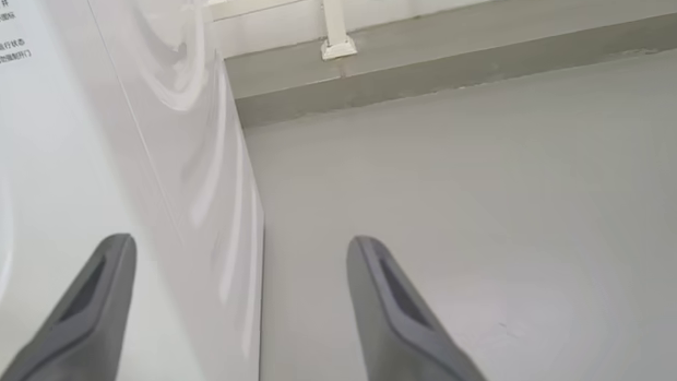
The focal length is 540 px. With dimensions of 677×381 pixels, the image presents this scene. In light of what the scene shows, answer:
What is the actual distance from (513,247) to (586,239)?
0.299 ft

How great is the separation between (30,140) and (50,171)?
0.023 m

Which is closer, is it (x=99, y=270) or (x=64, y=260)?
(x=99, y=270)

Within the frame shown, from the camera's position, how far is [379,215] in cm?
88.0

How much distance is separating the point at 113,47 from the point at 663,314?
2.114 ft

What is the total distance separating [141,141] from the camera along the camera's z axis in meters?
0.355

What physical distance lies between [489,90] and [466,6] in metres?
0.319

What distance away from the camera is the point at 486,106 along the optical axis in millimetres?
1117

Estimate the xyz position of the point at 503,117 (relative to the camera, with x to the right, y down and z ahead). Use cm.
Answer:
(29.4, -13.5, 107.9)

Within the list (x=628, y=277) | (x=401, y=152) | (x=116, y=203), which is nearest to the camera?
(x=116, y=203)

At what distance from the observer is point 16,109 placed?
27.8 cm

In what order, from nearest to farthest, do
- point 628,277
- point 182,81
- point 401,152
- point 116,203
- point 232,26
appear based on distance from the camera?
point 116,203 < point 182,81 < point 628,277 < point 401,152 < point 232,26

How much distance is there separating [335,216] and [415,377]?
2.662ft

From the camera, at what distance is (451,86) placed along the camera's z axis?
3.942 ft

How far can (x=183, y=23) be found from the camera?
54.5 cm

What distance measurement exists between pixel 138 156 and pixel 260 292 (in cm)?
42.2

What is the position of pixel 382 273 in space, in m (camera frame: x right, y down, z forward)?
(0.007, 0.015, 0.100)

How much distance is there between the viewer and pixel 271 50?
1350mm

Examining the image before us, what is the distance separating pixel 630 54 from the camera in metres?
1.202

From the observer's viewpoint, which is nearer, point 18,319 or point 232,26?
point 18,319

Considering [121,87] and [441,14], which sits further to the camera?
[441,14]

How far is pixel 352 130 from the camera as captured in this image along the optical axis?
1.124m

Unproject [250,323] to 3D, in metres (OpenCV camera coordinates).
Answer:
(-0.106, 0.159, 0.631)
